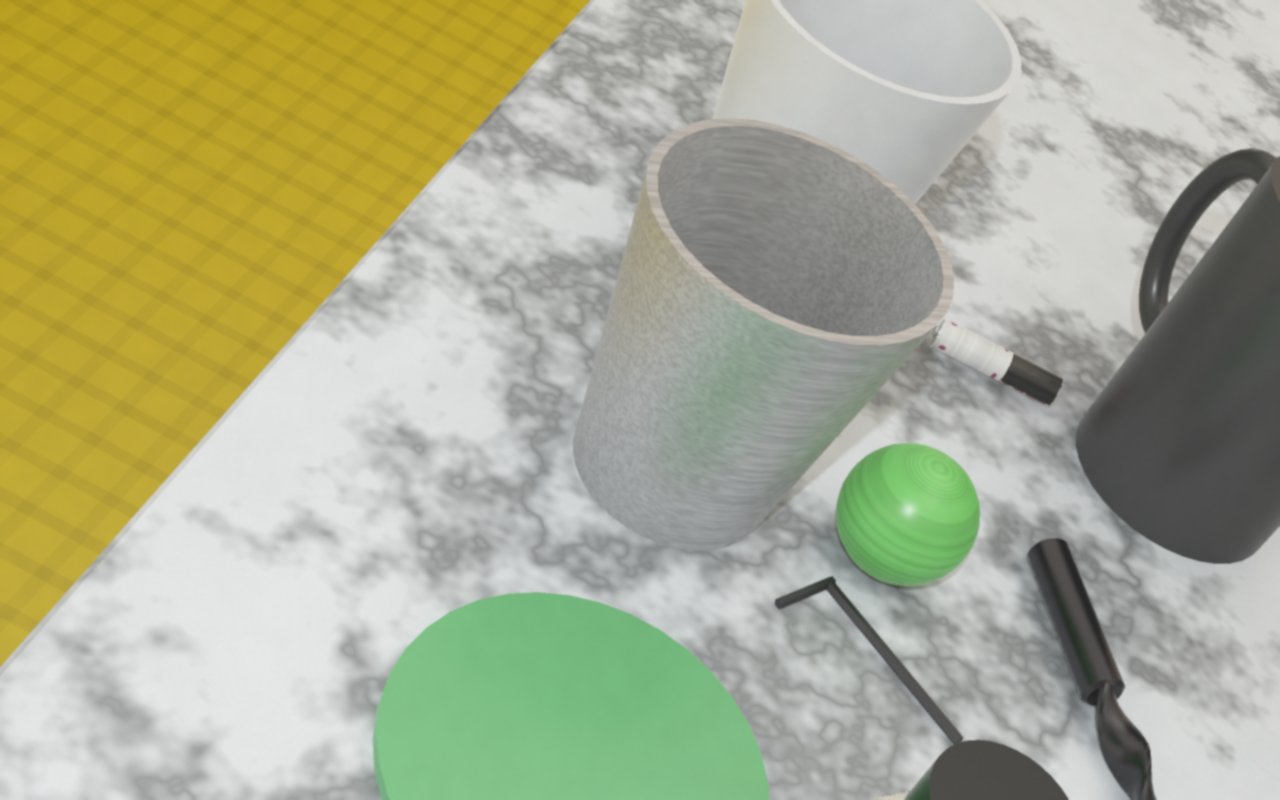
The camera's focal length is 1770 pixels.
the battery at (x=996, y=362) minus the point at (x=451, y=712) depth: 0.168 metres
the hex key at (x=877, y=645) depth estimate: 0.479 metres
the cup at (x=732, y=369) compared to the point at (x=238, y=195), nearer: the cup at (x=732, y=369)
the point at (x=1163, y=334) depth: 0.542 metres
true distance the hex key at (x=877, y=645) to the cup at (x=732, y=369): 0.101 metres
